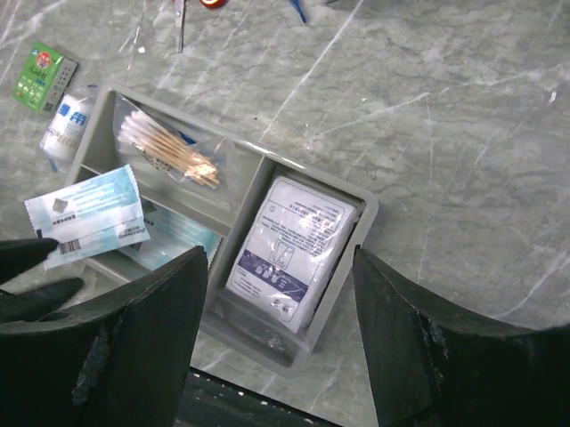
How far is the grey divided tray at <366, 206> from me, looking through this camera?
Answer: about 23.4 cm
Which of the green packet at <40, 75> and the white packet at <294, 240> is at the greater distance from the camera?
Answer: the green packet
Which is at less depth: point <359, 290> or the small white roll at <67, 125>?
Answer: point <359, 290>
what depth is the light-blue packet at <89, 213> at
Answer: about 27.7 cm
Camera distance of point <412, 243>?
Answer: about 26.1 cm
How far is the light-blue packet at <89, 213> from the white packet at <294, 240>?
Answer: about 16.7 cm
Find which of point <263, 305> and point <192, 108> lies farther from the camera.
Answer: point <192, 108>
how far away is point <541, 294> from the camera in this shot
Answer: about 24.3 cm
